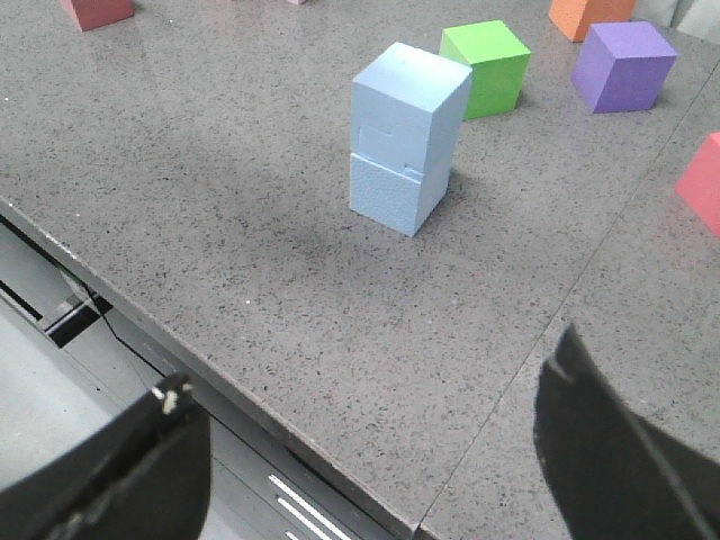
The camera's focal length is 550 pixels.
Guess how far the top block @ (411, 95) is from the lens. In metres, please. 0.356 m
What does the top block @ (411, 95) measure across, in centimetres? 7.9 cm
